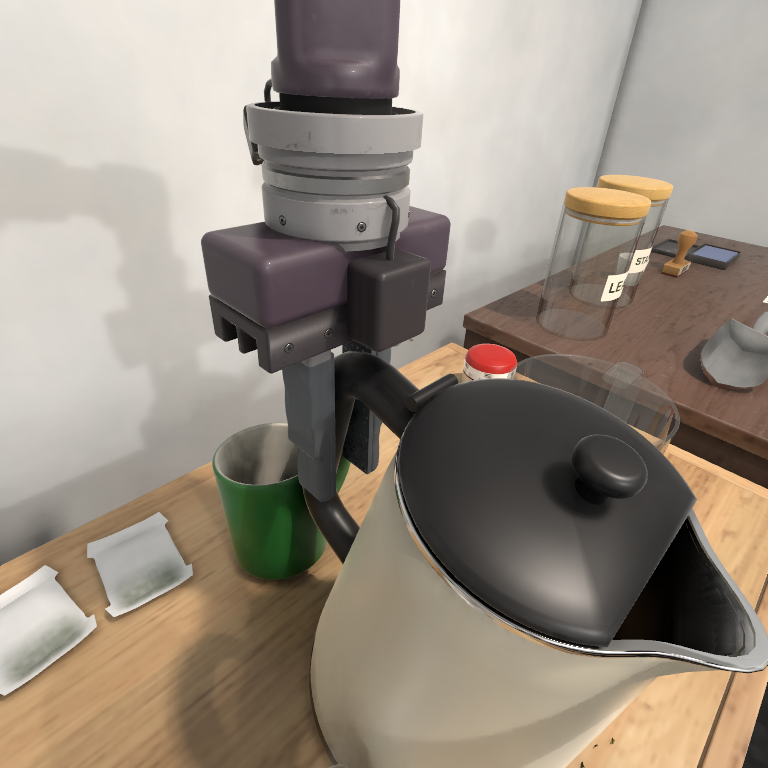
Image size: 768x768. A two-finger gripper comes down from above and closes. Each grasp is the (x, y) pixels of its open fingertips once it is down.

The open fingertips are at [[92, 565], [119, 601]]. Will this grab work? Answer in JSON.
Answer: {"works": false, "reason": "slips"}

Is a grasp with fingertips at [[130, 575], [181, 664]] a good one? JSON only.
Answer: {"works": false, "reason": "finger_hits_object"}

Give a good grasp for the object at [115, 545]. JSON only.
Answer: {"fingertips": [[86, 591], [189, 540]]}

